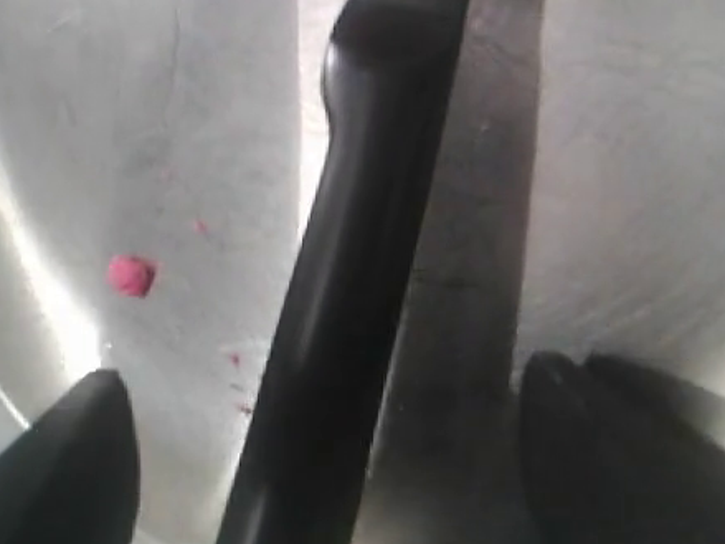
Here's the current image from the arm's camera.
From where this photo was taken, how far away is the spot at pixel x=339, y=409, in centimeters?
Around 11.1 centimeters.
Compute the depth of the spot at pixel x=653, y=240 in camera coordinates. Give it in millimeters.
Around 115 millimeters.
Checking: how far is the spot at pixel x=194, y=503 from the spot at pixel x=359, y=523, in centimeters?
Around 3.8 centimeters.
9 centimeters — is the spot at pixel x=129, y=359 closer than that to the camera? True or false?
False.
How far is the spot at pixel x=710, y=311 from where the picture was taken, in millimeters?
Around 112 millimeters.
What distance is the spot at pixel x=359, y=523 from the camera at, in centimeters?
Around 14.1 centimeters.
